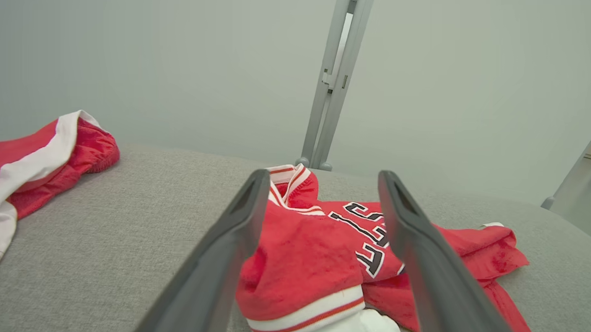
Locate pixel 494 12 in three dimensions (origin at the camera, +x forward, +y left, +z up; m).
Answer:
(0.644, -0.513, 0.397)

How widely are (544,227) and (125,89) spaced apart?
96.9 cm

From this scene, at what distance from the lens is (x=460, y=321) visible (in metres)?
0.052

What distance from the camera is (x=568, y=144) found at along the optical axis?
84.5cm

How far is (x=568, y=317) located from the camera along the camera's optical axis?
0.275 metres

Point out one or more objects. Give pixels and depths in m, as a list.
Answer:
- shorts (22, 168): 0.272 m
- garment (304, 256): 0.198 m

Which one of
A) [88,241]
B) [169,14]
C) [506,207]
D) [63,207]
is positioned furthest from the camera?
[169,14]

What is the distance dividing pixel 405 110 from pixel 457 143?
0.223 meters

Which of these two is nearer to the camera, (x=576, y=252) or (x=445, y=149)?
(x=576, y=252)

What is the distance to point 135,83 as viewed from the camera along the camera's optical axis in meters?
0.688

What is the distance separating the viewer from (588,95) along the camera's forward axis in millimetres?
766

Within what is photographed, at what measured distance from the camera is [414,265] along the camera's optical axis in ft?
0.233

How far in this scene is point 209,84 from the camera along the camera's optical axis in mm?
702

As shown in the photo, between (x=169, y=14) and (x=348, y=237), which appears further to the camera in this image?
(x=169, y=14)

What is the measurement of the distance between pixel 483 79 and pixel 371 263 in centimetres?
76.2

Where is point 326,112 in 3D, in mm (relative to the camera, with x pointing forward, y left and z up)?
(750, -89, 151)

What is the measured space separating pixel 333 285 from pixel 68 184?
308 millimetres

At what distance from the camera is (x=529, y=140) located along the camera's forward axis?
82.8 cm
